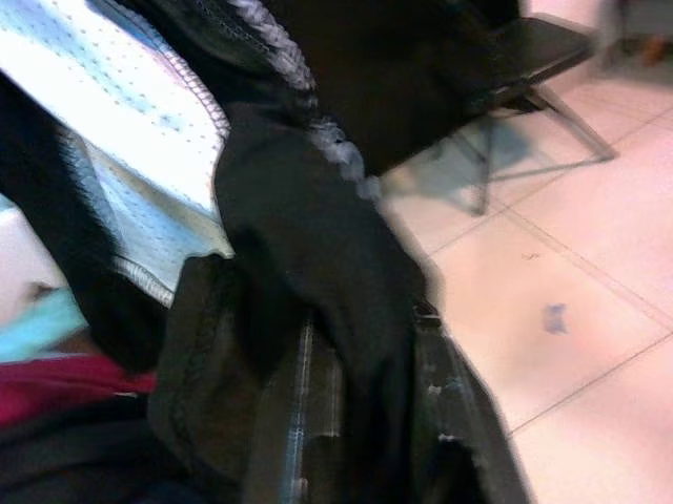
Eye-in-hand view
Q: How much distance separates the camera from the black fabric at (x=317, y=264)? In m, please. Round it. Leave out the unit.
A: 0.09
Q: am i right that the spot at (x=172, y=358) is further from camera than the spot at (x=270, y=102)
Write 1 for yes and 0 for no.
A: 0
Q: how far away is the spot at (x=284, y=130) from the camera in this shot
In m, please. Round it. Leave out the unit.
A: 0.12
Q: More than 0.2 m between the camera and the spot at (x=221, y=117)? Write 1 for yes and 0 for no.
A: 0
